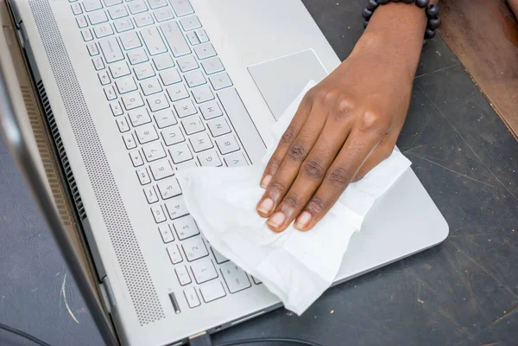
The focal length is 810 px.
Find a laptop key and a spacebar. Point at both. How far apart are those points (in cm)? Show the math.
Laptop key: pixel (175, 39), depth ≈ 78.9 cm
Spacebar: pixel (243, 124), depth ≈ 74.2 cm
Offset in the image plane ≈ 10.8 cm
Depth offset = 78.9 − 74.2 = 4.7 cm
Total distance = √(offset in the image plane² + depth offset²) = √(10.8² + 4.7²) = 11.8 cm
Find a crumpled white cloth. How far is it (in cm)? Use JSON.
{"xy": [289, 247], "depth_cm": 65.6}
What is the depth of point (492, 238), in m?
0.732
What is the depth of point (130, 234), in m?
0.683
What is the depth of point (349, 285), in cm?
70.1
